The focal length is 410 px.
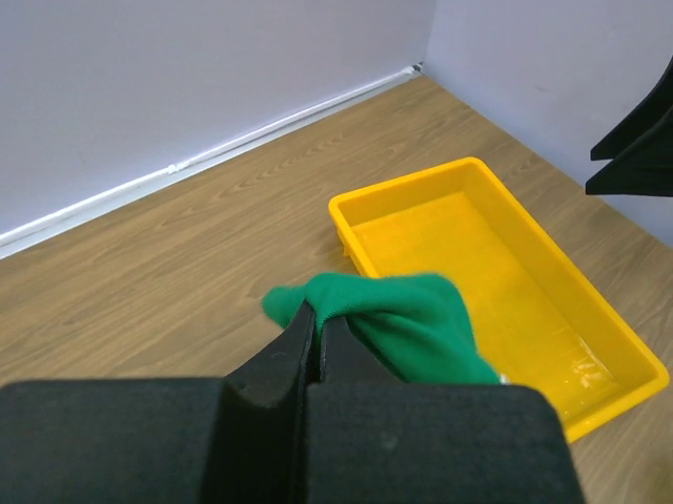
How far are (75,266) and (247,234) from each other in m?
0.227

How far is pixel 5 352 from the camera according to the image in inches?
18.42

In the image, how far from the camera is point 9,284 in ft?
1.693

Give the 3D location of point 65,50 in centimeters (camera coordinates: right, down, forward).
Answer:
(-31.3, -23.7, 46.5)

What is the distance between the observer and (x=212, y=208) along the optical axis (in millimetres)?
605

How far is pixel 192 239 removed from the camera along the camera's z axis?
0.571 metres

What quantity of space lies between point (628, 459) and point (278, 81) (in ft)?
2.296

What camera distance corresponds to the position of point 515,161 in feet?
2.314

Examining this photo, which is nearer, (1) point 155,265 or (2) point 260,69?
(1) point 155,265

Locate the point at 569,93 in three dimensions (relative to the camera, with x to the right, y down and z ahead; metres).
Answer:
(0.377, -0.270, 0.668)

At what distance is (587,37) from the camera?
24.06 inches

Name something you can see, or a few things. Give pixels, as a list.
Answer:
- shirt (405, 320)

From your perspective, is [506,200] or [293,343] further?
[506,200]

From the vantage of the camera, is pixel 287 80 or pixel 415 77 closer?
pixel 287 80

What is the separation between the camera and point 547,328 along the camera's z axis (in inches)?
20.78

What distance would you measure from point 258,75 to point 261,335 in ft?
1.347

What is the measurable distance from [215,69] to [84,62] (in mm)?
169

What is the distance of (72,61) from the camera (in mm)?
476
